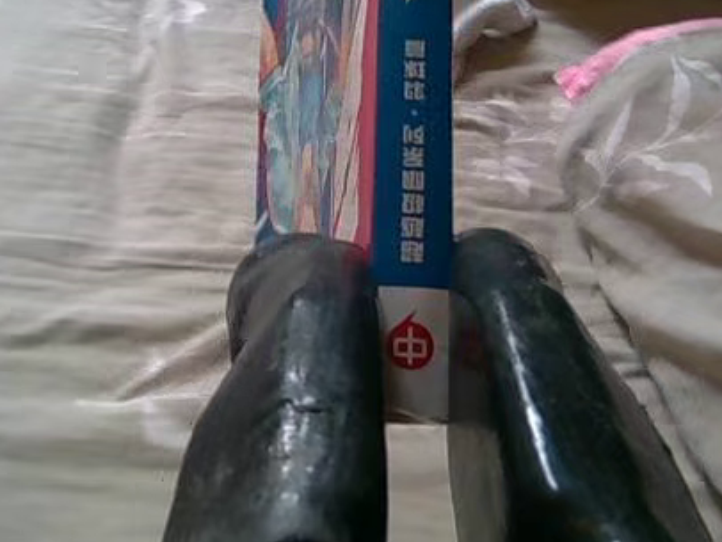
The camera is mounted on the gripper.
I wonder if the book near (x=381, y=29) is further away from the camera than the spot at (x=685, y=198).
No.
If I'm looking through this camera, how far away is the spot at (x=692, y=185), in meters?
The camera is 0.392 m from the spot at (x=692, y=185).
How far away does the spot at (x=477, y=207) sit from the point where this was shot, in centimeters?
49.0 cm.
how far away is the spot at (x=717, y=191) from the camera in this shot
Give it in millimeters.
About 383 mm from the camera.
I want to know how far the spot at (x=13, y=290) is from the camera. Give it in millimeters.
Estimated at 414 mm.
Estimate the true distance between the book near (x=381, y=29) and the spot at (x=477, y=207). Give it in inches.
~15.9 in
